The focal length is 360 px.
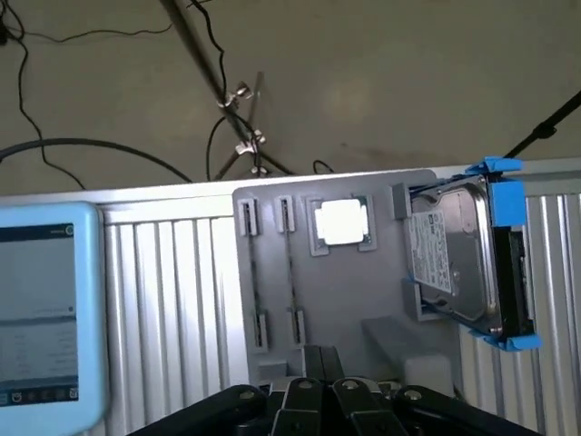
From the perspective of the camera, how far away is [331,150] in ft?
3.986

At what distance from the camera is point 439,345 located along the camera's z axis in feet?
1.153

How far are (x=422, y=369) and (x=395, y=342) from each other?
0.156 feet

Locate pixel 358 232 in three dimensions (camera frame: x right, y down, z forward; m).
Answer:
(0.066, 0.009, 0.344)

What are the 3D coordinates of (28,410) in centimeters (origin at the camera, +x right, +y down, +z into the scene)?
(-23.8, 17.1, 32.2)

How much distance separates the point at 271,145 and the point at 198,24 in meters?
0.505

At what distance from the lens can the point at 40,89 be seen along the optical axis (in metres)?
1.225

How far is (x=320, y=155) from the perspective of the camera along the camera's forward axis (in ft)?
3.980

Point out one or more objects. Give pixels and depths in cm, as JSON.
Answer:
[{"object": "light blue tablet", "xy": [45, 318], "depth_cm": 33.2}, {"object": "square CPU chip", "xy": [342, 223], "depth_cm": 34.4}]

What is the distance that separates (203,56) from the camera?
403 mm

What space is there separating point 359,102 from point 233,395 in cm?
124.4

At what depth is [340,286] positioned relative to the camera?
1.166 ft

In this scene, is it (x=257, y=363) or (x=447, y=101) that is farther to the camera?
(x=447, y=101)

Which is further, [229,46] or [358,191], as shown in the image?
[229,46]

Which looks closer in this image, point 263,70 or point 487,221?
point 487,221

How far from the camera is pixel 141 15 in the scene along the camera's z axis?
4.081 feet

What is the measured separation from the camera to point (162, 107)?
4.007 feet

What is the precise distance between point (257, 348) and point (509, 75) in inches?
53.18
